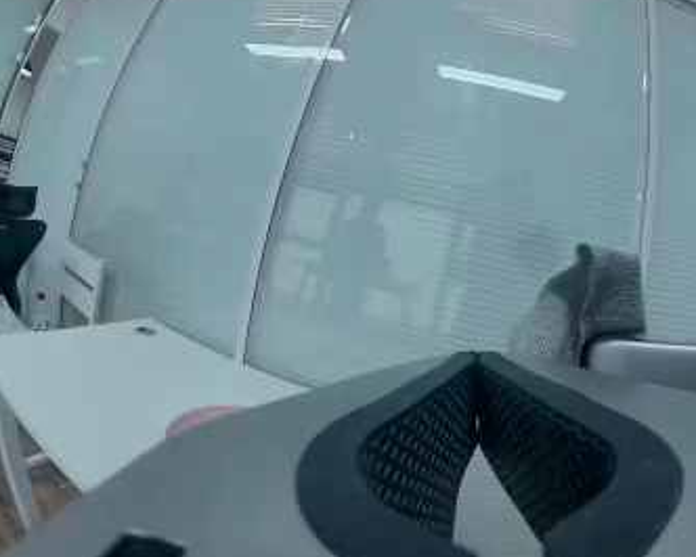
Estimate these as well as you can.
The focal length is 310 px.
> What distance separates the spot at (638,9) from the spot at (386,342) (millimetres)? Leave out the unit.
1411
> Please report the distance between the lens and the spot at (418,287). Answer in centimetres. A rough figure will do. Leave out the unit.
84
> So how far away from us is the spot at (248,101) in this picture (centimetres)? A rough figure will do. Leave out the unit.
101
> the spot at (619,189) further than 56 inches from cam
No.
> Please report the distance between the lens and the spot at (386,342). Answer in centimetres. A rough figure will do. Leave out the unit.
88
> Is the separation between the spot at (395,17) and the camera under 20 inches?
No.
